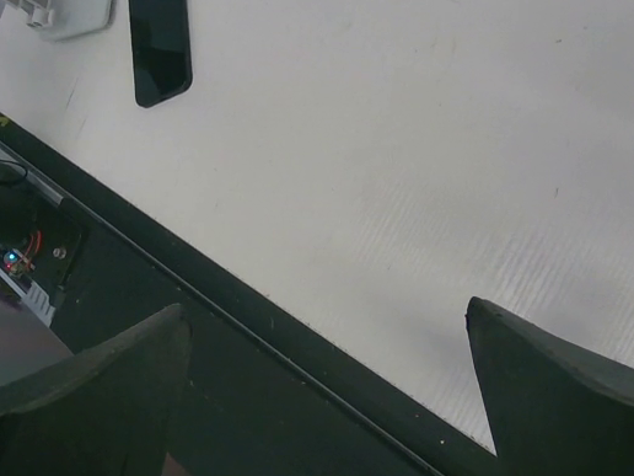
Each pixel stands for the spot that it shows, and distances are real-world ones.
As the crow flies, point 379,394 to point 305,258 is 4.6 in.
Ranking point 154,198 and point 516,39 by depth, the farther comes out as point 154,198.
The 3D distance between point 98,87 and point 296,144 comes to 10.8 in.
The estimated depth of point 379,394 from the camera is 13.5 in.
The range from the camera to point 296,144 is 15.8 in.
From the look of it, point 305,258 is 15.1 in from the camera.
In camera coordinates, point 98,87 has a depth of 21.1 in.
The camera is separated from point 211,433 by 15.8 in.
